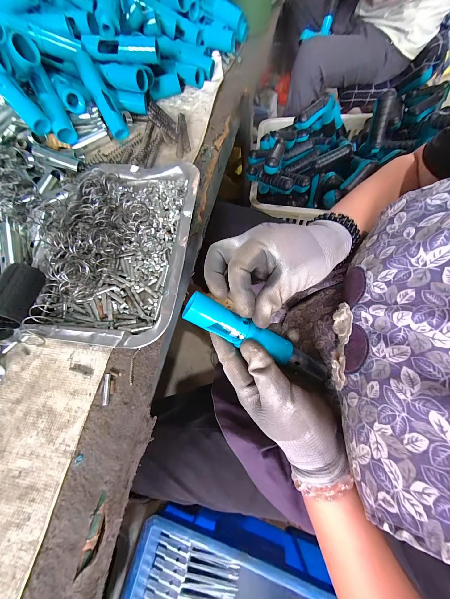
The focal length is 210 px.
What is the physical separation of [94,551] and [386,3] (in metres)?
1.445

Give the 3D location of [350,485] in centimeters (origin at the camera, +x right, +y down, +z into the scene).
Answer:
(10.5, 15.5, 17.7)

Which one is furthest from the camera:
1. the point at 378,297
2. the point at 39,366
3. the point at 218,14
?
the point at 218,14

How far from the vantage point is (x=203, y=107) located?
0.391 meters

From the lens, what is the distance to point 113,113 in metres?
0.355

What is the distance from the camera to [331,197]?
0.559 m

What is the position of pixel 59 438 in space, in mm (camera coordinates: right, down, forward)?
(-158, 133, 203)

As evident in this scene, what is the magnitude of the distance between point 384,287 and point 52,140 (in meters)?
0.502

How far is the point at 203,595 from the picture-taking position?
0.321 m

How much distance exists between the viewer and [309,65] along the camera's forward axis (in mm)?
722

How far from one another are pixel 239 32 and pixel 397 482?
2.478 ft

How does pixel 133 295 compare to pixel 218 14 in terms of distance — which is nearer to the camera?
pixel 133 295

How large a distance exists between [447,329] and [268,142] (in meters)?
0.741

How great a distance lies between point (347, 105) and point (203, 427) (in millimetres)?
1250

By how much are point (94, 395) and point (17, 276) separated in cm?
14.4

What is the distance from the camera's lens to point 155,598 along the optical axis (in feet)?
1.031

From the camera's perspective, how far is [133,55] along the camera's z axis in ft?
1.156

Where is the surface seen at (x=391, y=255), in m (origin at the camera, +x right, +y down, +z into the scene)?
(0.132, -0.035, 0.168)

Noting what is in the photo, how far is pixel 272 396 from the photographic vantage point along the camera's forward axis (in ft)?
0.598

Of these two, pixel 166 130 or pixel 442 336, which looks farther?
pixel 166 130

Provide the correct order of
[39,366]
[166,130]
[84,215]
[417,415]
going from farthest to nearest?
[166,130] > [84,215] > [39,366] > [417,415]

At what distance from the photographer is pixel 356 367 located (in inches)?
6.60

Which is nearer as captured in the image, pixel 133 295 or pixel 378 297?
pixel 378 297
